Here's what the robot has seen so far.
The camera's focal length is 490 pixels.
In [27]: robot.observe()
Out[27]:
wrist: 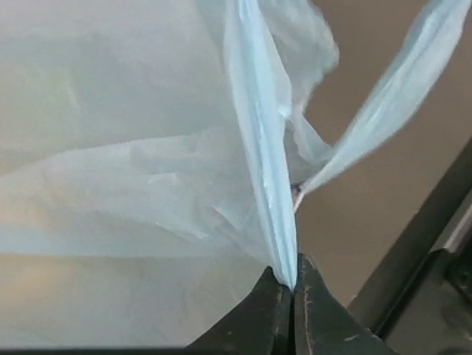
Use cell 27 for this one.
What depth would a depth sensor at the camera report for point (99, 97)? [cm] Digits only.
34.2

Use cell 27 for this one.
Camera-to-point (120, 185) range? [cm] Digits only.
31.6

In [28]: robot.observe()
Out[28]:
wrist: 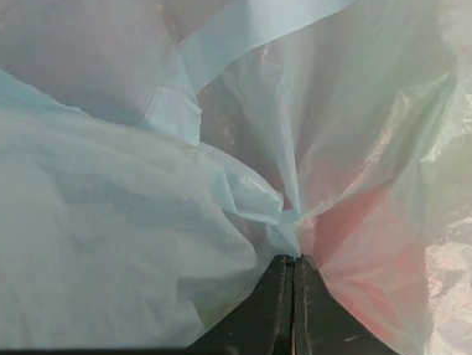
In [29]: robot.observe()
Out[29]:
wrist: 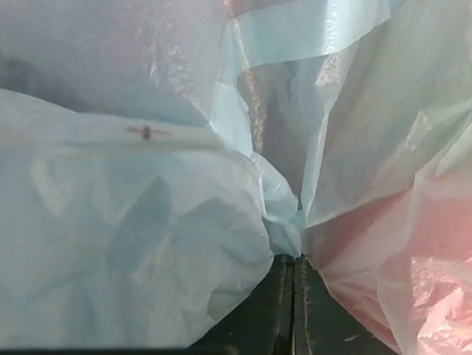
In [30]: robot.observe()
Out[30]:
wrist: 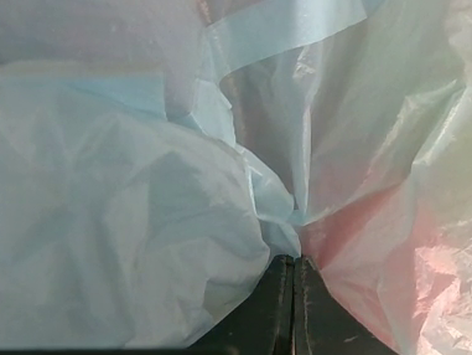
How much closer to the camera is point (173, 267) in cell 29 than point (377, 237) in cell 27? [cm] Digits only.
25.5

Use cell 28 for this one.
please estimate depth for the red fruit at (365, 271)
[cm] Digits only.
14.3

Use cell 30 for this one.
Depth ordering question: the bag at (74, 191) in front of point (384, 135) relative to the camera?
yes

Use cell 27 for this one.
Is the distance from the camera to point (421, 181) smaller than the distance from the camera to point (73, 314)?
no

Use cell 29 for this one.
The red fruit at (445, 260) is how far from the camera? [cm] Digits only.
15.3

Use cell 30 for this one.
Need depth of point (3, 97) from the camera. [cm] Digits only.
13.3

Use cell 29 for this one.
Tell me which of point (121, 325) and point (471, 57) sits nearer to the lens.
point (121, 325)

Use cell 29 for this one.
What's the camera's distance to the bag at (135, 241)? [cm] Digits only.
13.9

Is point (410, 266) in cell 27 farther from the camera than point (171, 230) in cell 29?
yes

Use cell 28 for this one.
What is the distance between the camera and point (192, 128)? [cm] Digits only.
14.3

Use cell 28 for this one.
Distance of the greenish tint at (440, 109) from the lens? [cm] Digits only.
15.3

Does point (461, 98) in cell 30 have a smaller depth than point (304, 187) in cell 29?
no

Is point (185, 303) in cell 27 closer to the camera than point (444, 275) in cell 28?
no

